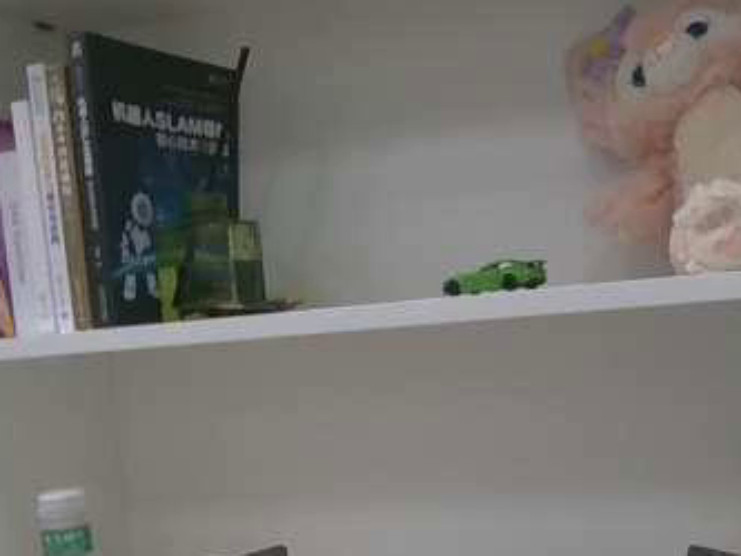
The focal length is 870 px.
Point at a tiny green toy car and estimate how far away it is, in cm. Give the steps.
Position in the image: (501, 274)
Opposite edges: (445, 280), (544, 272)
Span in the image = sqrt((544 - 445)^2 + (280 - 272)^2) = 99 px
Actual span: about 7.9 cm
Distance from the camera = focal length * actual span / span in the image = 870 * 7.9 / 99 = 69.4 cm
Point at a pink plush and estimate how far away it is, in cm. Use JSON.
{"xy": [690, 90], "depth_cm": 68.6}
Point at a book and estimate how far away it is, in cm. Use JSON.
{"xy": [156, 112], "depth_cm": 82.1}
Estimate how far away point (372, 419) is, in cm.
90.7
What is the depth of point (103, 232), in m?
0.765
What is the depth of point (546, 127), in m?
0.824
